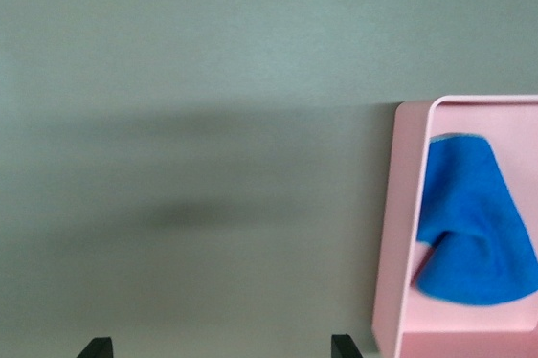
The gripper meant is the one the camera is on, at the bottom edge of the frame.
Operator: How deep is the pink bin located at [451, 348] relative to the fingertips, in the gripper's pointing direction? Answer in a sentence.
Robot: Along the gripper's pointing direction, the pink bin lies ahead of the fingertips by 0.289 m.
Operator: on the wrist cam picture how far up or down is the pink bin from where the fingers aim
Answer in a sentence.
Robot: Viewed through the wrist-mounted camera, the pink bin is displaced vertically from the gripper's boresight by 0.158 m down.
Operator: Quick one: fingertip distance to the blue cloth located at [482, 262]? Answer in a sentence.
Robot: The gap between the jaw tips and the blue cloth is about 0.367 m.
Operator: how far sideways is the pink bin from the tool tip
Answer in a sentence.
Robot: The lateral move that lines the hand up with the pink bin is 0.274 m to the right.
